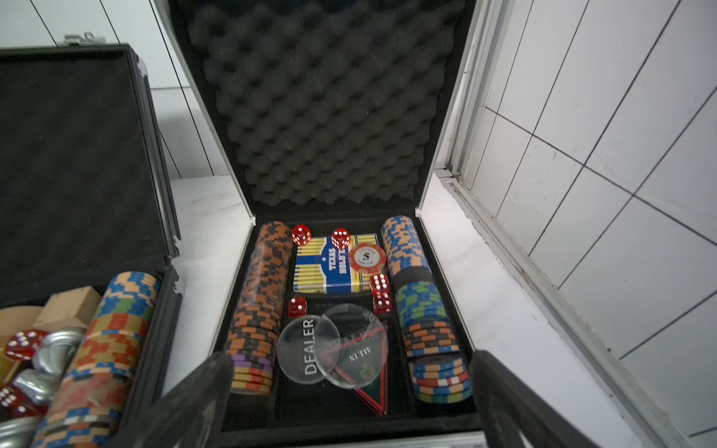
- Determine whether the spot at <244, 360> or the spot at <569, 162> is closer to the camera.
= spot at <244, 360>
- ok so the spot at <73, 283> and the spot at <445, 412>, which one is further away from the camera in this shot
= spot at <73, 283>
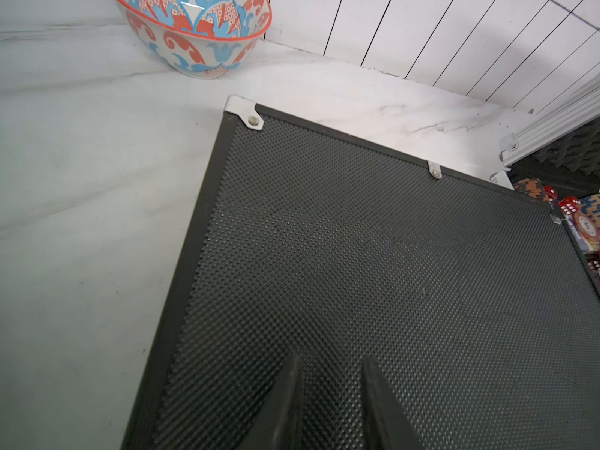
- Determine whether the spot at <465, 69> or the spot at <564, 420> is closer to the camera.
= spot at <564, 420>
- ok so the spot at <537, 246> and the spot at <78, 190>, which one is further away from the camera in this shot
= spot at <537, 246>
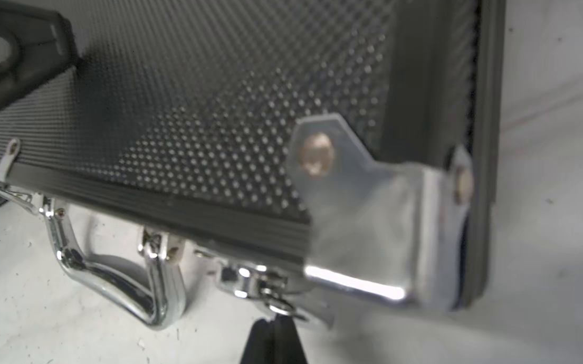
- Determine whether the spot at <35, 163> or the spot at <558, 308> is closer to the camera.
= spot at <558, 308>
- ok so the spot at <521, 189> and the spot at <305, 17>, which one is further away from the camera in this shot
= spot at <521, 189>
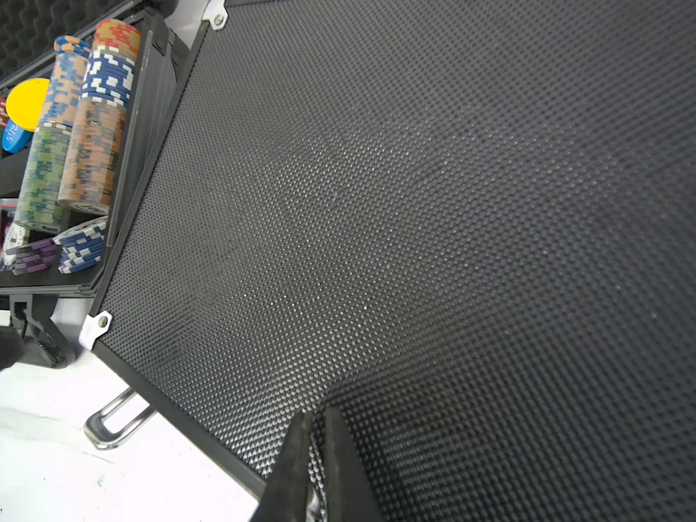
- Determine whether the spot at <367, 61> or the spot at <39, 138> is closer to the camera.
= spot at <367, 61>
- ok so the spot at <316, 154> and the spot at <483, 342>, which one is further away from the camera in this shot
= spot at <316, 154>
